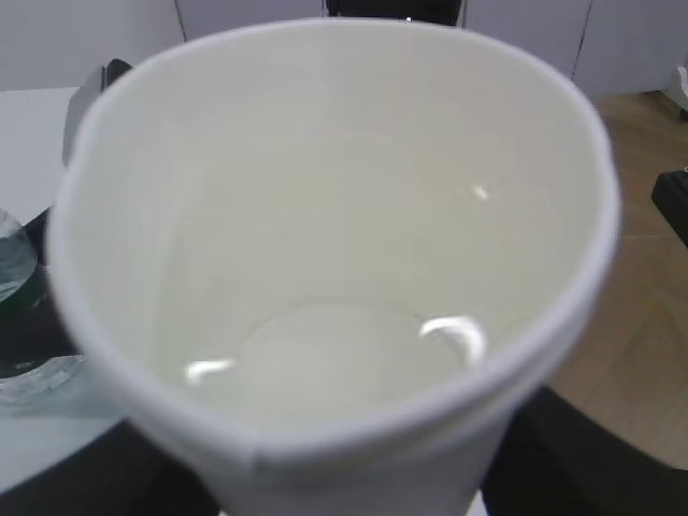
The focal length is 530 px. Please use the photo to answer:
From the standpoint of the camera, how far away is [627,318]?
127.6 centimetres

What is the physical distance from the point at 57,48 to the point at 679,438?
153.0 centimetres

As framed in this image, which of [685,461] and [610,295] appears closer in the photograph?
[685,461]

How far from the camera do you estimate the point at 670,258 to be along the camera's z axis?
1.410 metres

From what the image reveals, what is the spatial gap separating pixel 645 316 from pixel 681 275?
7.48 inches

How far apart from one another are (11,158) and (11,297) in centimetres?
29.2

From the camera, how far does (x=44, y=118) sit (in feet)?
1.848

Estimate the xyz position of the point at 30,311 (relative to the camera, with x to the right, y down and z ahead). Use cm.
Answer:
(-16.7, 3.8, 28.5)

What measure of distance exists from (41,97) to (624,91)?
196.0cm

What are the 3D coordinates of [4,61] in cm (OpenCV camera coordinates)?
(-74.7, -39.3, 117.3)

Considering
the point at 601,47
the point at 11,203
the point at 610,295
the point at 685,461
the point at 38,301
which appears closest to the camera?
the point at 38,301

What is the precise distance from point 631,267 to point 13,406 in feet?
4.735

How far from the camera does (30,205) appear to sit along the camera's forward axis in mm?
452

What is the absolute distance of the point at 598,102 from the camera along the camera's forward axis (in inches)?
78.34

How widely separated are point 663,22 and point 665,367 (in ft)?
4.081

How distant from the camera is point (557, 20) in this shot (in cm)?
168.3

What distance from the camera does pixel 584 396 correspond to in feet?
3.710

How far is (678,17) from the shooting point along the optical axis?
5.864 feet

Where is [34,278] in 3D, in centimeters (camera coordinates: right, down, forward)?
(-16.7, 2.1, 28.9)

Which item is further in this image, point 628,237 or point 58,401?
point 628,237

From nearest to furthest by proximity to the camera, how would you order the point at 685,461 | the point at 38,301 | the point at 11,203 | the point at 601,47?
the point at 38,301, the point at 11,203, the point at 685,461, the point at 601,47

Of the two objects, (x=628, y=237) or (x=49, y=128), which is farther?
(x=628, y=237)

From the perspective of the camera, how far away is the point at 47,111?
0.575m
